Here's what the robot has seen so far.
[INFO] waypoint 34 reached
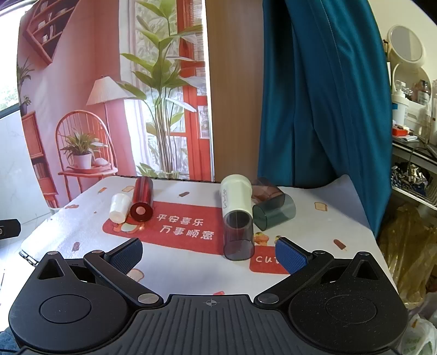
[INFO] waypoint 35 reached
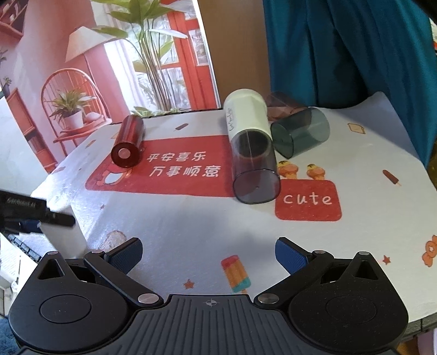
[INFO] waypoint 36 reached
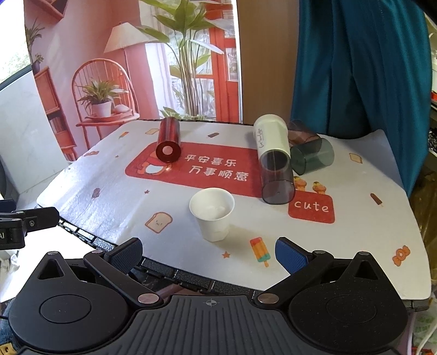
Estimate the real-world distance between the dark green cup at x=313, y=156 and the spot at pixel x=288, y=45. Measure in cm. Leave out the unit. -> 37
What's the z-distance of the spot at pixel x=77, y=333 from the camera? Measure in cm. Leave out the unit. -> 3
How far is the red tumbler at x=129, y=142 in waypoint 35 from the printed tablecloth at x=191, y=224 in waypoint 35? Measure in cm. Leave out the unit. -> 22
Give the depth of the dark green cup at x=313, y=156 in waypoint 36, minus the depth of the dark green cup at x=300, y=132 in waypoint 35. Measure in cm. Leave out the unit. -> 10
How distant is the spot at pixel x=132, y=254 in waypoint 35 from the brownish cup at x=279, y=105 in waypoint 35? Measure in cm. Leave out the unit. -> 38
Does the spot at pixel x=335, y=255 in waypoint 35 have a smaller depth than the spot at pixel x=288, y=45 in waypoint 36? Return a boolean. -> true
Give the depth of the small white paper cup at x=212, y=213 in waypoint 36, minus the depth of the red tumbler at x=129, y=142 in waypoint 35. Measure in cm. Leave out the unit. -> -6
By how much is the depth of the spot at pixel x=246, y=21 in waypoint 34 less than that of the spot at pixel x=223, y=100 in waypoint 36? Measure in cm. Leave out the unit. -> 33
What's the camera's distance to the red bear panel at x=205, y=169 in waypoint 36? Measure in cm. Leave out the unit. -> 47
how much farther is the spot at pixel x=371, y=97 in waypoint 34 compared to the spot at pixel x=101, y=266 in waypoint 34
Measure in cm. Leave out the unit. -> 21
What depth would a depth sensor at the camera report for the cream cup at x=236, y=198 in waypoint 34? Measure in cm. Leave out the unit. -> 48
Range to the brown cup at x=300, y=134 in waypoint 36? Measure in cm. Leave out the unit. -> 45
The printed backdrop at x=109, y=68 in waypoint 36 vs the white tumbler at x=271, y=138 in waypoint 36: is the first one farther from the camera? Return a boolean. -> true
